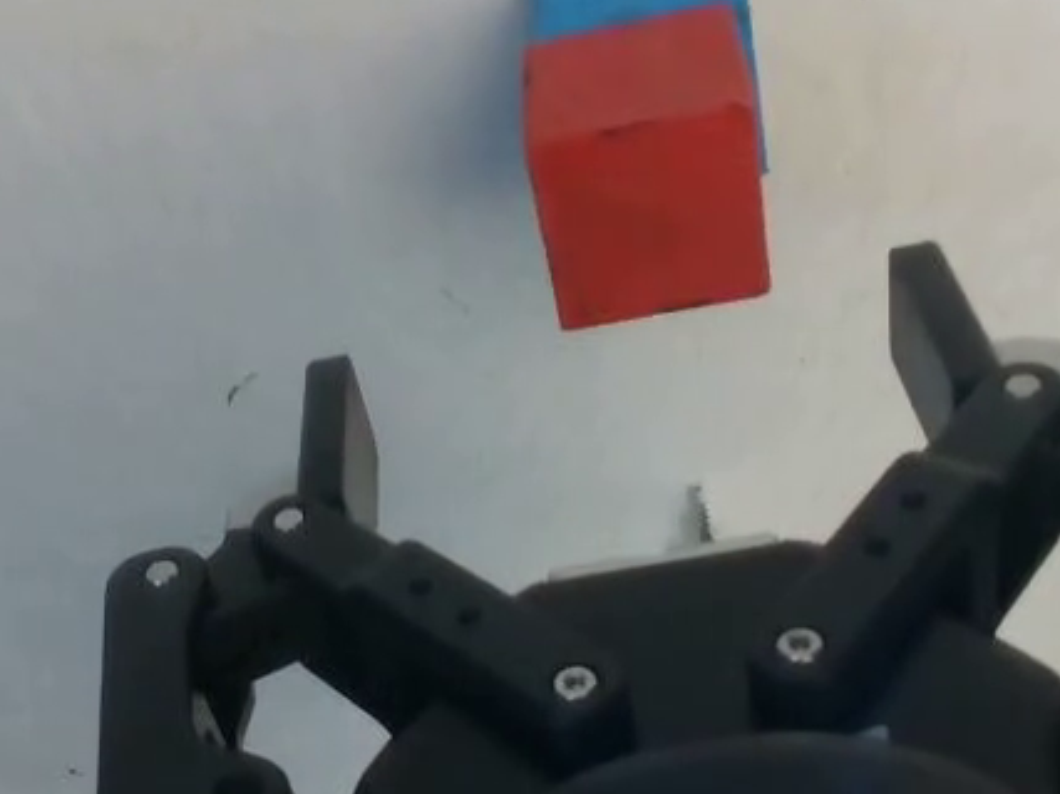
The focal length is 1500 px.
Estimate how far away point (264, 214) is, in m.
0.447
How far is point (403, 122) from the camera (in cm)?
42.7
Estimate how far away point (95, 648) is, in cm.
57.4
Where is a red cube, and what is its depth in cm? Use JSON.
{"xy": [641, 135], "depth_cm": 31.9}
